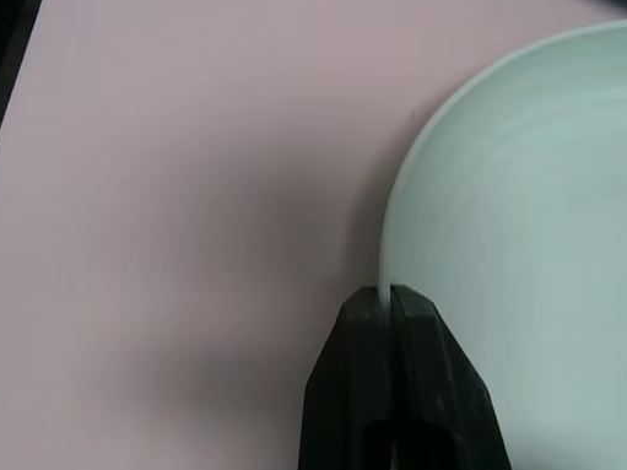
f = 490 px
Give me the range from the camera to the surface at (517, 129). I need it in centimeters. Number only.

13.4

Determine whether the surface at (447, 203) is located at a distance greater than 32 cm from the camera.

No

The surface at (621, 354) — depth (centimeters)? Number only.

12.2

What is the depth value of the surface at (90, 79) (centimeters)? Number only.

16.2

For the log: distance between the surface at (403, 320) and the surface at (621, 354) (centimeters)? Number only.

6.9

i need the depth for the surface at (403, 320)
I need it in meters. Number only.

0.097

